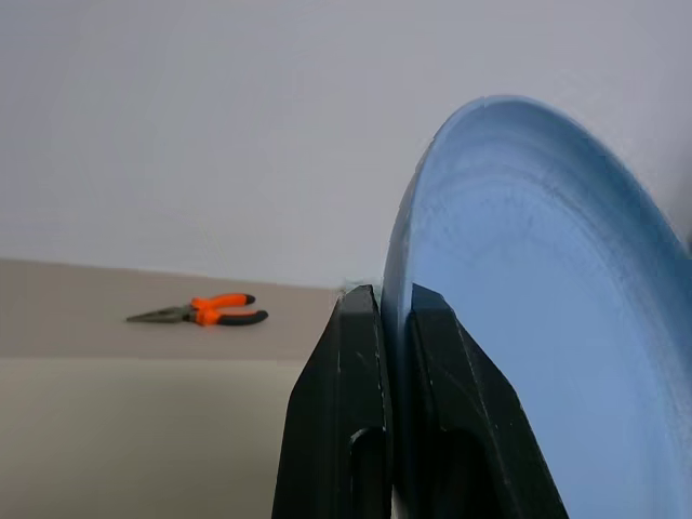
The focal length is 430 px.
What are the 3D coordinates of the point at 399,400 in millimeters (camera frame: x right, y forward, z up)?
(9, 71, -23)

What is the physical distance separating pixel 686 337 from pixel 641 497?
0.076m

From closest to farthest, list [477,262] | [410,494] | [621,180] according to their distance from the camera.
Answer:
[410,494] → [477,262] → [621,180]

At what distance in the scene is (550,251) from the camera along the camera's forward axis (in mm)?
171

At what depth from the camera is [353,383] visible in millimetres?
63

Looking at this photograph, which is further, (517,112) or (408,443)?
(517,112)

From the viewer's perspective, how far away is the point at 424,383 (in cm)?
6.5

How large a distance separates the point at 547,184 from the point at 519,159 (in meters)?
0.021

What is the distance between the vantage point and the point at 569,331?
0.168m

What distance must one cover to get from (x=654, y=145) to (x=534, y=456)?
1.037m

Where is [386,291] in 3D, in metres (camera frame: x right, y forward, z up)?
(0.008, 0.084, -0.006)

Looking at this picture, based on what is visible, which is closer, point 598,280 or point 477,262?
point 477,262

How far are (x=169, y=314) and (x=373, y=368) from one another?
485 millimetres

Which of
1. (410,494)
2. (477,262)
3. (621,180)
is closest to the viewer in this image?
(410,494)

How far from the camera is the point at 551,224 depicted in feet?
0.572

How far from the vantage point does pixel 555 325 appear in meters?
0.163

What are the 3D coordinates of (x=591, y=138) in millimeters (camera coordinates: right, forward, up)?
(100, 172, 50)

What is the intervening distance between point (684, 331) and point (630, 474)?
73mm

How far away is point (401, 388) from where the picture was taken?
0.071 m

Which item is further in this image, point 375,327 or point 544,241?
point 544,241

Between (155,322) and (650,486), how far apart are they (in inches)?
18.09

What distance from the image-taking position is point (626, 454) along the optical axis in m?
0.166

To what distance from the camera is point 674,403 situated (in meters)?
0.186
